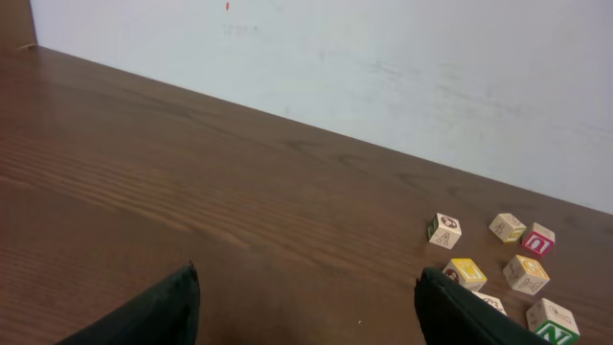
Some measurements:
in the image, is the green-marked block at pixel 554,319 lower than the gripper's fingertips yes
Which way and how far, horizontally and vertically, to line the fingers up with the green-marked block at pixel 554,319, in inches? right by 9.5; down by 7.5
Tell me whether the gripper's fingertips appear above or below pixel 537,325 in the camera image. above
